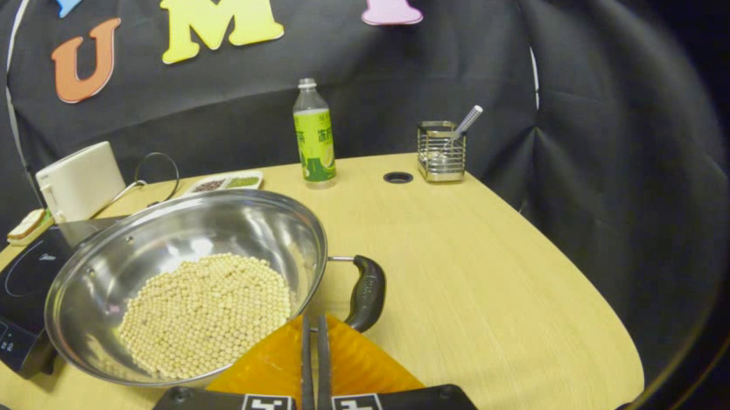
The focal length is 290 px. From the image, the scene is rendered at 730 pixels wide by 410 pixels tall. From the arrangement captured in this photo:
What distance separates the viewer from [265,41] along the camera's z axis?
1.938ft

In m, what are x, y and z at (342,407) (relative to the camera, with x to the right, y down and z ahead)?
(-0.002, 0.066, 0.061)

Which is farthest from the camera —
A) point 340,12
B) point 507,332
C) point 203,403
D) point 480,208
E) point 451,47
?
point 451,47

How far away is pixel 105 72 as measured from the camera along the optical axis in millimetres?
468

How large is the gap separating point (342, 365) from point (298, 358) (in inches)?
0.75

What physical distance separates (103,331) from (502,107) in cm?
99.0

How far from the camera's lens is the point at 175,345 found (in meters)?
0.166

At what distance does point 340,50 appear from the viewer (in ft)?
2.047

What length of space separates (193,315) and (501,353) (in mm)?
269

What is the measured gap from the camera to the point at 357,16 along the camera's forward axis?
23.03 inches

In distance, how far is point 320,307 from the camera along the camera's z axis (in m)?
0.238

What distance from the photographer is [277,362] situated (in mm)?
93

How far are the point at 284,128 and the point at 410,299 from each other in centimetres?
60.9

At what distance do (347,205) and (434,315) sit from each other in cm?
24.8

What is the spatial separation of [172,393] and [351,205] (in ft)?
1.257

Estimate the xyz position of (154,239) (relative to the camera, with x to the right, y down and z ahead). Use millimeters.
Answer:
(-247, 48, 263)

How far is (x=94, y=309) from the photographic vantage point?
0.158m

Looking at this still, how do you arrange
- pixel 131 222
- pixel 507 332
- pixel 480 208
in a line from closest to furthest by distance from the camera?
pixel 507 332 → pixel 131 222 → pixel 480 208

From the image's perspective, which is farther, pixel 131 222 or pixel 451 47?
pixel 451 47

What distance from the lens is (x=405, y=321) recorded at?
8.60 inches

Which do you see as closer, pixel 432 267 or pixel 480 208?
pixel 432 267

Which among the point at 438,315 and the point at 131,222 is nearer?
the point at 438,315

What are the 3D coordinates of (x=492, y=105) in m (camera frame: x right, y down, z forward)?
(0.389, -0.326, 0.724)
